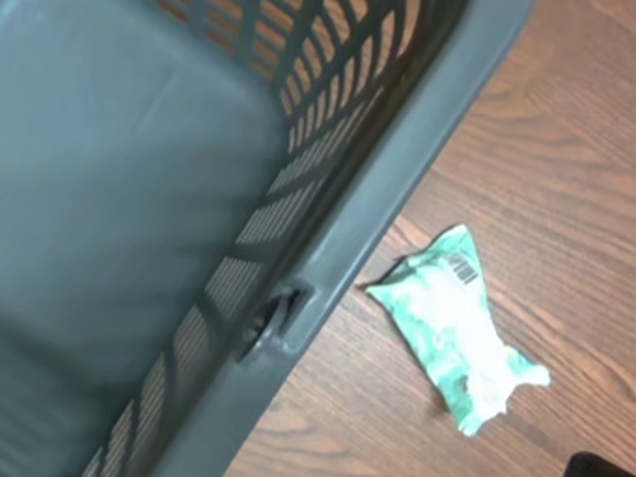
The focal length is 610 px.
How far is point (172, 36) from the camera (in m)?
0.415
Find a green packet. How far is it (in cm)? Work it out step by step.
Pixel: (433, 295)
Opposite edges: (413, 255), (508, 395)
Size in the image = √((508 - 413)² + (395 - 255)²) = 169 px
Real size ≈ 12.3 cm
Depth = focal length × real size / size in the image = 610 × 12.3 / 169 = 44.4 cm
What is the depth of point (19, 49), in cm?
41.7
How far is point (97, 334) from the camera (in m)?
0.417
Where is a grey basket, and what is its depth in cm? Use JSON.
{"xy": [30, 161], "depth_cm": 41.8}
